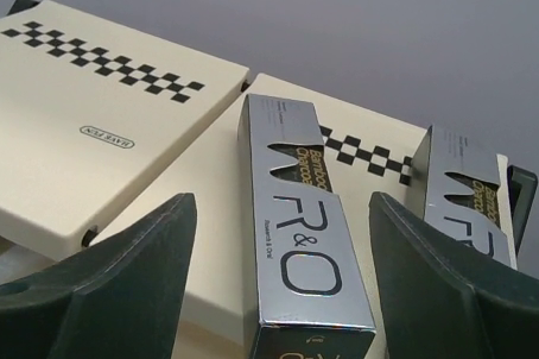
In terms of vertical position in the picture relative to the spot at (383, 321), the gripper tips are further up.
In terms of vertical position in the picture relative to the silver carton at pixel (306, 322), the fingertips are further up.
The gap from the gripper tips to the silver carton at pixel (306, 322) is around 5.6 centimeters.
